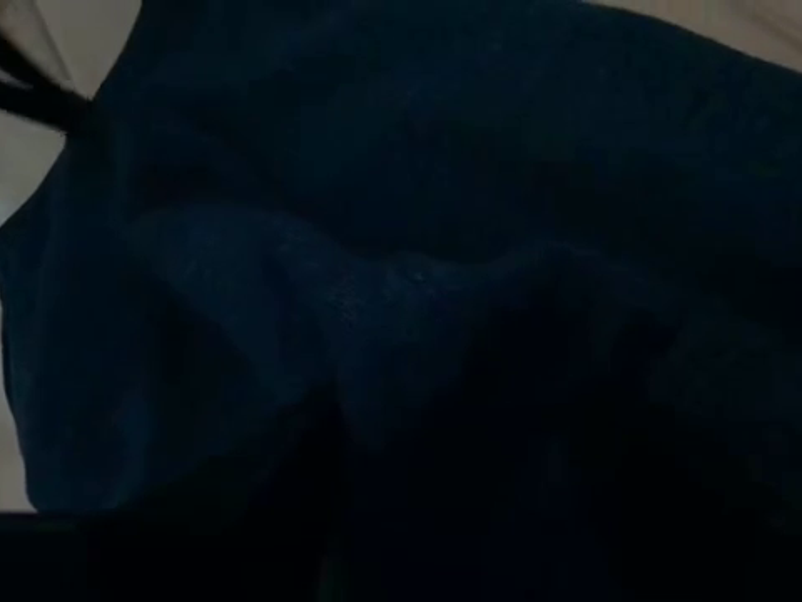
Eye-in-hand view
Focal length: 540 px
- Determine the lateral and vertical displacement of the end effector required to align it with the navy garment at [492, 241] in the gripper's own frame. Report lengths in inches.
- right 0.3 in / up 1.0 in
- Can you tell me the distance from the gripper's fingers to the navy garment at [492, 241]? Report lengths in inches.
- 1.5 in
